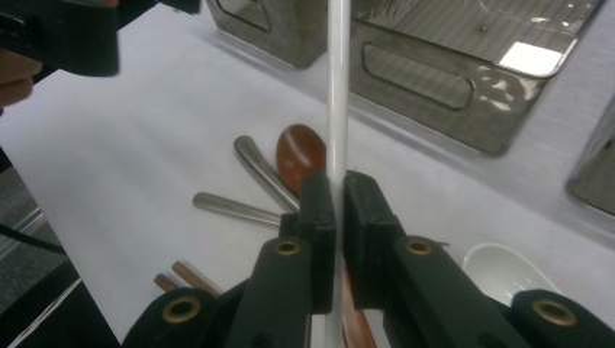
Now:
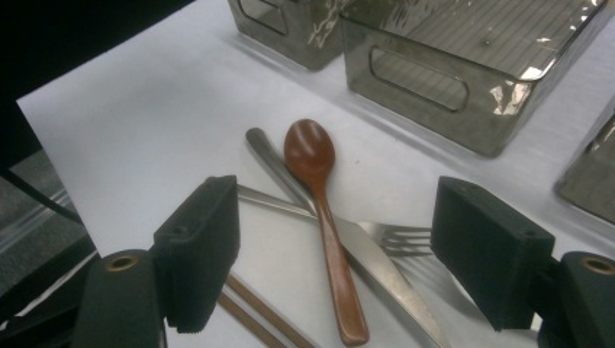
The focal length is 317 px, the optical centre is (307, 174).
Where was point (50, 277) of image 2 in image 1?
[38, 303]
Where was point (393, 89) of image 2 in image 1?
[389, 86]
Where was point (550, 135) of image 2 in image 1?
[558, 127]
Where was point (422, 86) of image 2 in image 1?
[421, 83]
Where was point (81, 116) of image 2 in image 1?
[55, 131]
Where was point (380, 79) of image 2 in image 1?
[374, 76]
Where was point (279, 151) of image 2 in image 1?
[270, 161]
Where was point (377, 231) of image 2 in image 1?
hidden
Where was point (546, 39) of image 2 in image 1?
[542, 19]
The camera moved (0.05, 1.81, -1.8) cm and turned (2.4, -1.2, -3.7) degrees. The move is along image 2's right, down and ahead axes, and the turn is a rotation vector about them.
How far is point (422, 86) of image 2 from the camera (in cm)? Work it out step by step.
Same point in image 1: (421, 83)
Lens distortion: small
Without the rotation = (421, 83) rotated by (-2.4, 1.2, 3.7) degrees = (433, 104)
Disparity in y = 104 - 86 = 18 px
Pixels from centre = 104 - 174 = -70 px
Depth = (focal length * move down - pixels from centre * move ahead) / disparity = (317 * 1.81 - (-70) * (-1.8)) / 18 = (573.77 - 126) / 18 = 447.77 / 18 = 24.9 cm
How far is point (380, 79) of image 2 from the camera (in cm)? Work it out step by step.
Same point in image 1: (374, 76)
Lens distortion: small
Without the rotation = (374, 76) rotated by (-2.4, 1.2, 3.7) degrees = (386, 95)
Disparity in y = 95 - 79 = 16 px
Pixels from centre = 95 - 174 = -79 px
Depth = (focal length * move down - pixels from centre * move ahead) / disparity = (317 * 1.81 - (-79) * (-1.8)) / 16 = (573.77 - 142.2) / 16 = 431.57 / 16 = 27.0 cm
